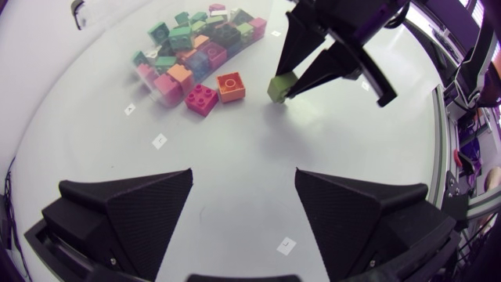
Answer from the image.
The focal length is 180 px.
Before I do anything, I need to know how wide the green brick is. I need it in cm. Answer in a sentence. Answer: The green brick is approximately 2.4 cm in width.
The length of the green brick is what, in cm? Answer in a sentence. Answer: In the real world, the longest dimension of the green brick is about 3.7 cm.
